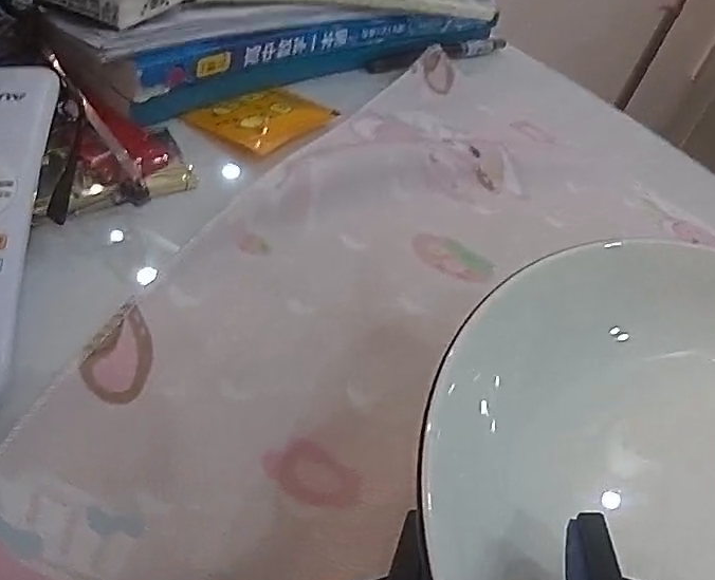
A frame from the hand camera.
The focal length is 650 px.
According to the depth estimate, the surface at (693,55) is 119.1 cm from the camera.
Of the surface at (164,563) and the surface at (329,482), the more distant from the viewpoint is the surface at (329,482).
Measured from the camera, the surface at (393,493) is 17.3 cm away.
